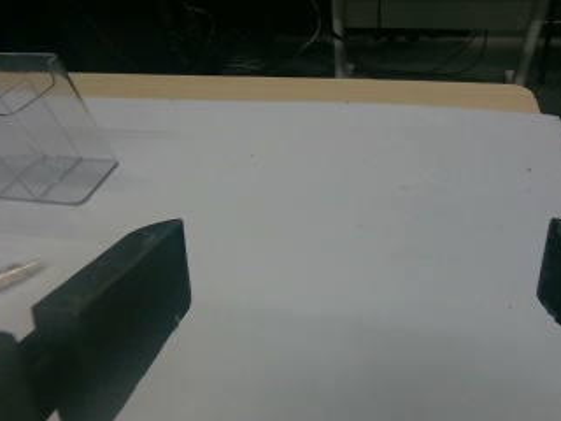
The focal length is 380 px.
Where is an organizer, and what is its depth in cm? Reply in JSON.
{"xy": [34, 153], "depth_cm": 26.0}
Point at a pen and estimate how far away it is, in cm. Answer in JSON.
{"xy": [9, 276], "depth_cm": 25.6}
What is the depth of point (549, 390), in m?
0.188
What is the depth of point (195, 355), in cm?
21.3
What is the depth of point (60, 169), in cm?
29.5
